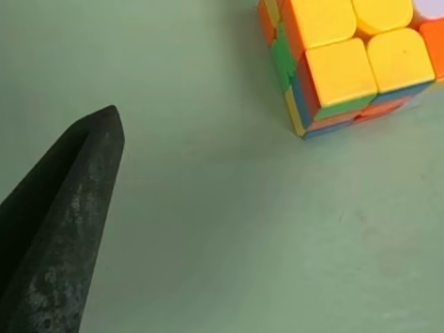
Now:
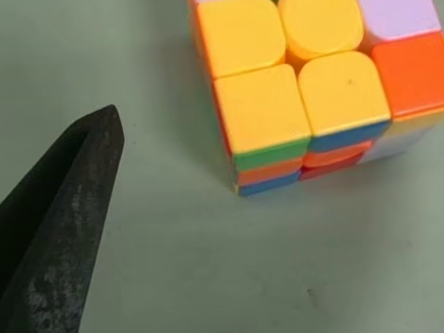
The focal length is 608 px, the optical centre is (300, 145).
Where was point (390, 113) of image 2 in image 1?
[434, 75]
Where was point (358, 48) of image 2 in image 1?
[409, 25]
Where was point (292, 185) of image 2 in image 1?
[344, 129]
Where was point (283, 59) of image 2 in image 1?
[354, 34]
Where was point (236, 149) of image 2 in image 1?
[321, 104]
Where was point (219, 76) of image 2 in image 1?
[308, 48]
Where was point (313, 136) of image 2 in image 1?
[378, 93]
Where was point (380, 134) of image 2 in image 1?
[422, 90]
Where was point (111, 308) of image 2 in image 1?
[205, 228]
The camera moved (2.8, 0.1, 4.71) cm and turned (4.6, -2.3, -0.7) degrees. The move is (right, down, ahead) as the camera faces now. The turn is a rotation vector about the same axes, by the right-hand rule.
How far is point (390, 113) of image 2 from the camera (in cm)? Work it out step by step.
Same point in image 1: (434, 75)
Lens distortion: small
Without the rotation = (434, 75) rotated by (-4.6, 2.3, 0.7) degrees = (460, 125)
Parallax in x = 460 - 390 = 70 px
Pixels from centre = 460 - 300 = 160 px
Depth = (focal length * move right - pixels from centre * move ahead) / parallax = (608 * 2.8 - 160 * 4.71) / 70 = (1702.4 - 753.6) / 70 = 948.8 / 70 = 13.6 cm
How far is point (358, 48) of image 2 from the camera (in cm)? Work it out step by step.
Same point in image 1: (409, 25)
Lens distortion: small
Without the rotation = (409, 25) rotated by (-4.6, 2.3, 0.7) degrees = (434, 76)
Parallax in x = 434 - 358 = 76 px
Pixels from centre = 434 - 300 = 134 px
Depth = (focal length * move right - pixels from centre * move ahead) / parallax = (608 * 2.8 - 134 * 4.71) / 76 = (1702.4 - 631.14) / 76 = 1071.26 / 76 = 14.1 cm
